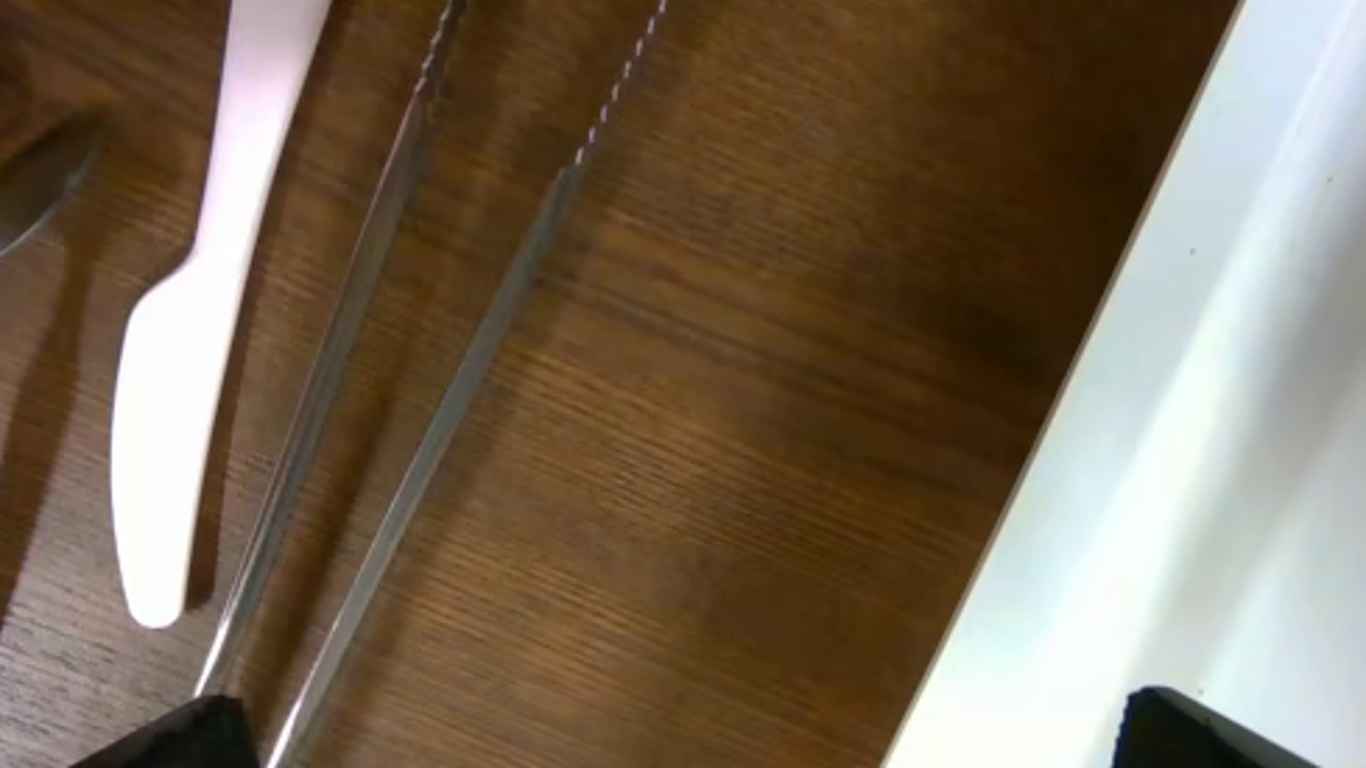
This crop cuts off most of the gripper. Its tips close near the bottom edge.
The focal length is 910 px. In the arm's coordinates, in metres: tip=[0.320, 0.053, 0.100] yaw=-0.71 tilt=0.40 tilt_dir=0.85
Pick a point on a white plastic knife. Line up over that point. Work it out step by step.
White plastic knife: pixel (191, 297)
Where the gripper would land: (686, 544)
Error right in the picture ≈ -0.107 m
Error up in the picture ≈ 0.053 m
Picture right, in the arm's axes = (cos(yaw), sin(yaw)) = (cos(-0.71), sin(-0.71)) = (0.758, -0.652)
Picture up, in the arm's axes = (-sin(yaw), cos(yaw)) = (0.652, 0.758)
Move = error right × picture right + error up × picture up = -0.107 × (0.758, -0.652) + 0.053 × (0.652, 0.758) = (-0.047, 0.110) m
New position = tip + move = (0.320, 0.053) + (-0.047, 0.110) = (0.273, 0.163) m
Length of the move = √((-0.047)² + 0.110²) = 0.120 m
Lined up to begin with (within 0.02 m)? 0.120 ≥ 0.02, so no
